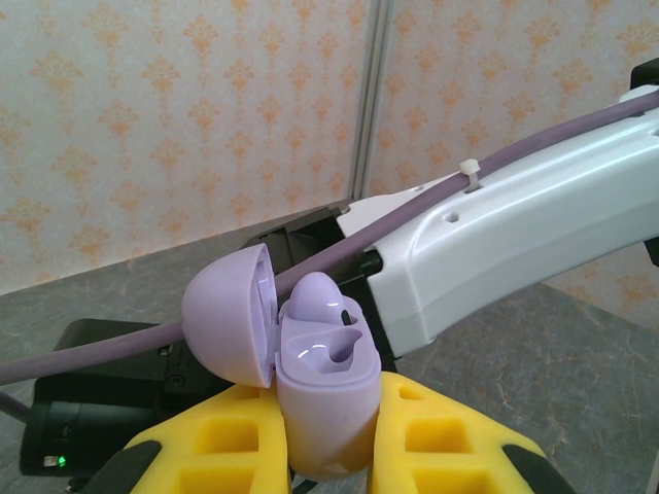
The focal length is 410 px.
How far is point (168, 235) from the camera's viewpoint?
2.424 ft

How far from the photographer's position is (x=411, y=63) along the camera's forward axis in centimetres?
86.4

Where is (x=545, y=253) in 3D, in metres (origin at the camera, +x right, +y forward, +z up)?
(0.093, 0.170, -0.002)

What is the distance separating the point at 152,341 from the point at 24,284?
598mm

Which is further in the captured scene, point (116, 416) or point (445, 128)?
point (445, 128)

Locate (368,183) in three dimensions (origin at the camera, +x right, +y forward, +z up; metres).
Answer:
(0.111, 1.036, 0.164)

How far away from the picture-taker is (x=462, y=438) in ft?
0.215

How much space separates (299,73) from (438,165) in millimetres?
352

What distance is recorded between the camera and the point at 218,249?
2.401 feet

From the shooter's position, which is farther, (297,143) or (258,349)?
(297,143)

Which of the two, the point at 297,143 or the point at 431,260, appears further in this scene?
the point at 297,143

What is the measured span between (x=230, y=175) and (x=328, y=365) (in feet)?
2.451

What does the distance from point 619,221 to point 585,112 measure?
2.037 feet

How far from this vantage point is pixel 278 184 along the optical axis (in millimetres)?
880

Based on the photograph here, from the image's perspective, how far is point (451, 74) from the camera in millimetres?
808

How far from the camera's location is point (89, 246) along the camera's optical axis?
0.646 m

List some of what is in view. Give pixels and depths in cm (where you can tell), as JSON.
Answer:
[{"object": "lavender charging case", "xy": [327, 412], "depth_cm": 6.9}, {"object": "purple cable", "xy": [432, 190]}]

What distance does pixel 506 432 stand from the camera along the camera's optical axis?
0.064 m
